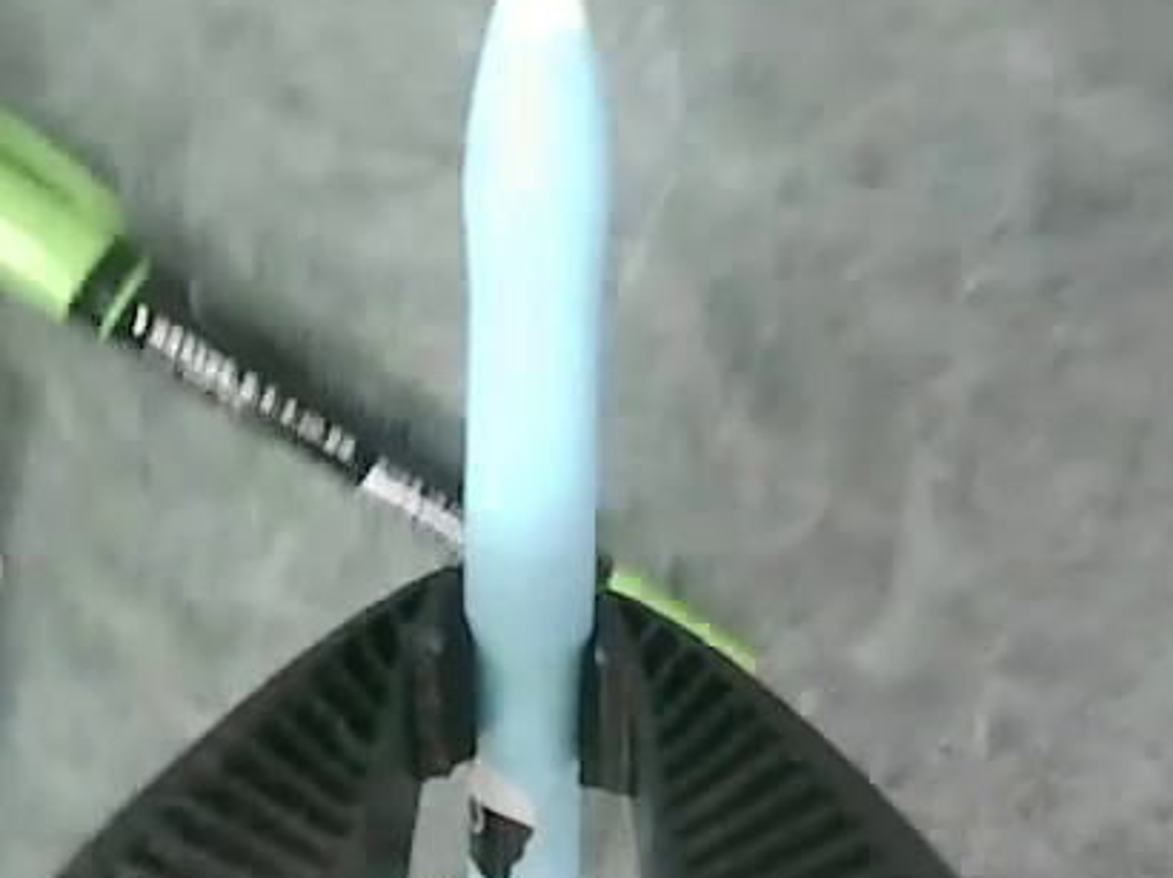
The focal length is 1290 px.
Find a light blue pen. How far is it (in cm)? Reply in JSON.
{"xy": [533, 161], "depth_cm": 10.0}
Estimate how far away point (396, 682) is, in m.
0.113
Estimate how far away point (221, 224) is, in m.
0.170
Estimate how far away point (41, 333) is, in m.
0.168
